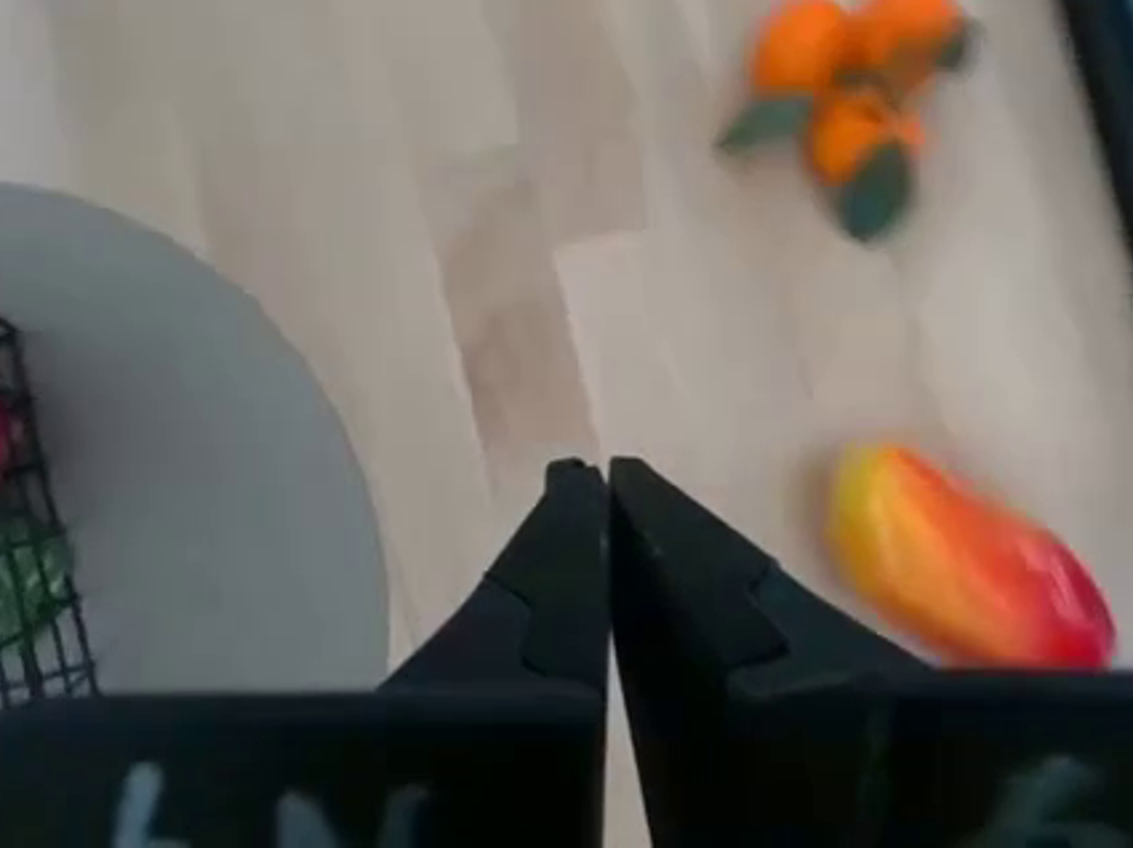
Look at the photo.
Before I pick it up, is the fruit at (969, 572) wider than 2.5 cm? Yes.
